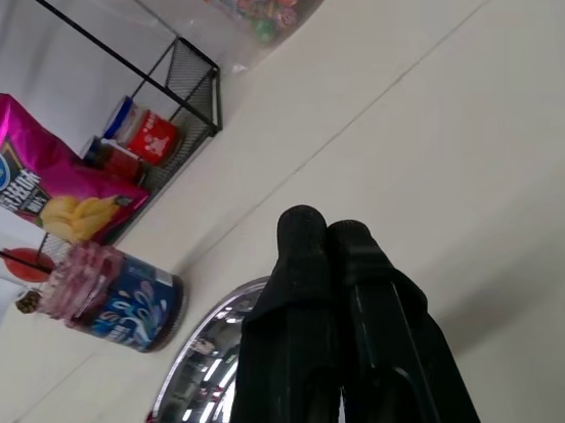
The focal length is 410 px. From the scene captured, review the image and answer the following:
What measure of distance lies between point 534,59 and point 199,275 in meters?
0.24

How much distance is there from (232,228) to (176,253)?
8.2 cm

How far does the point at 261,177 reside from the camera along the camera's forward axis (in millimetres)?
307

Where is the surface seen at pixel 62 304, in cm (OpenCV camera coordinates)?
(-13.7, 5.9, 25.2)

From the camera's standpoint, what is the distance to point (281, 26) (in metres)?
0.41

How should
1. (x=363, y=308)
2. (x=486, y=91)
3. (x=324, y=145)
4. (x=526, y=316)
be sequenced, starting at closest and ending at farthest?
(x=363, y=308)
(x=526, y=316)
(x=486, y=91)
(x=324, y=145)

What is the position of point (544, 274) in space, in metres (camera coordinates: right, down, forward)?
(0.081, 0.020, 0.124)

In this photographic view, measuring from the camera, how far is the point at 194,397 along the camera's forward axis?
8.37 inches

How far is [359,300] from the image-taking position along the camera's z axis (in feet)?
0.22

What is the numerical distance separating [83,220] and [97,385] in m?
0.22

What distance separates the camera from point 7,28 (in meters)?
0.56

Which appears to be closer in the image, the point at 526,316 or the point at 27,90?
the point at 526,316

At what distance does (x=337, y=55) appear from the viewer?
0.32m

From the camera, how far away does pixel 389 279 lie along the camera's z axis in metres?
0.07

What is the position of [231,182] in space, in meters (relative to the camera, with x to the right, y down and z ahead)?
(-0.043, -0.025, 0.344)

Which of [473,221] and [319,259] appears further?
[473,221]

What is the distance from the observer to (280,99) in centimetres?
35.6

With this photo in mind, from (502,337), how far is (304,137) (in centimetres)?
19.8

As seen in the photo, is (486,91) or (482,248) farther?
(486,91)

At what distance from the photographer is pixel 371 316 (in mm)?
64

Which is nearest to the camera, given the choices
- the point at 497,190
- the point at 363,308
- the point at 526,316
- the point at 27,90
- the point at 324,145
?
the point at 363,308

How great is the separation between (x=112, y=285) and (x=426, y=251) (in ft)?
0.66

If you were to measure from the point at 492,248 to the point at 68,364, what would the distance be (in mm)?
440
